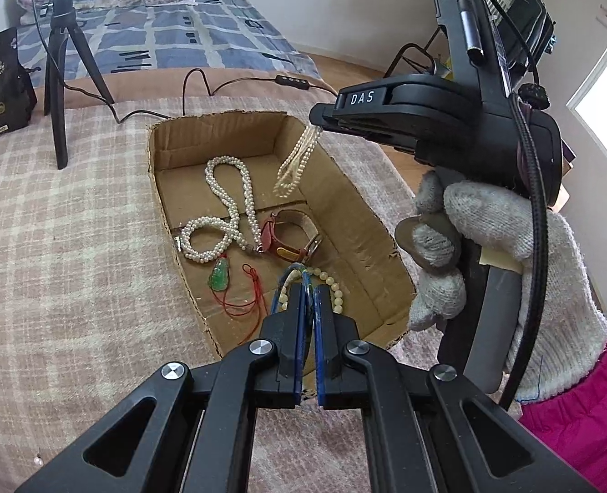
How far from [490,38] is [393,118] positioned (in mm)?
65

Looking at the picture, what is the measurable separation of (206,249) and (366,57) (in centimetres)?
203.4

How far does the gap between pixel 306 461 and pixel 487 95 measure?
26.4 cm

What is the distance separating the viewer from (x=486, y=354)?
107 mm

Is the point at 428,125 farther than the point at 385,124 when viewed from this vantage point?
No

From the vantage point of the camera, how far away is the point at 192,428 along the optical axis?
59 mm

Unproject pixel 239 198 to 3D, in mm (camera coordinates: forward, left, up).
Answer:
(281, 66, 49)

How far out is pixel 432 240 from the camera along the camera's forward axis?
12.3cm

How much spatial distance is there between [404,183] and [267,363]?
1.248 ft

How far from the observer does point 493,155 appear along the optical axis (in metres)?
0.087

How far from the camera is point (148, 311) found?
0.648 ft

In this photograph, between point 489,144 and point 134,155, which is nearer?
point 489,144

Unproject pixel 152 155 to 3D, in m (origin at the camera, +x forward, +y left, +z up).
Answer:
(0.218, 0.137, 0.079)

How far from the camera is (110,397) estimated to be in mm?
149

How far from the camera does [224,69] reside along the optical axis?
0.425m

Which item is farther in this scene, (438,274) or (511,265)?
(438,274)

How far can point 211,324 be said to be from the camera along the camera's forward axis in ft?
0.684

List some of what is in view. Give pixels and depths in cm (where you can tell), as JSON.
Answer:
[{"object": "long pearl necklace", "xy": [233, 213]}, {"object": "loose pearl", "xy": [38, 462]}, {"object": "small pearl strand", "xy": [295, 167]}, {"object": "open cardboard box", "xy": [352, 203], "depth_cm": 27.2}, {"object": "thin blue looped bracelet", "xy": [282, 284]}, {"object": "black tripod", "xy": [58, 84]}]
